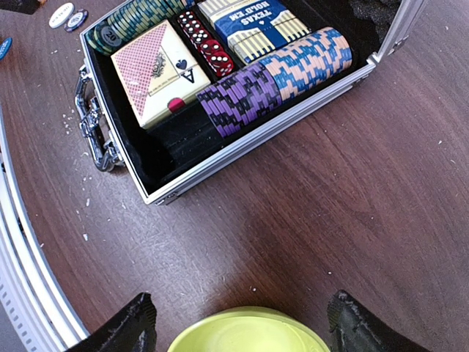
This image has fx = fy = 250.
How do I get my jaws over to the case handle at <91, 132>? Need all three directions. The move is 13.8 centimetres to the left, 4.2 centimetres up and 13.7 centimetres forward.
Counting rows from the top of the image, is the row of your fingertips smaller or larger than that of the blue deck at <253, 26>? The row number is larger for the fingertips.
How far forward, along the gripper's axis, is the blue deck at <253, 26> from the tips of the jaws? 15.7 centimetres more.
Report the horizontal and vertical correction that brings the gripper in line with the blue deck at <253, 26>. 1.0 centimetres to the right and 12.8 centimetres up, then it's aligned.
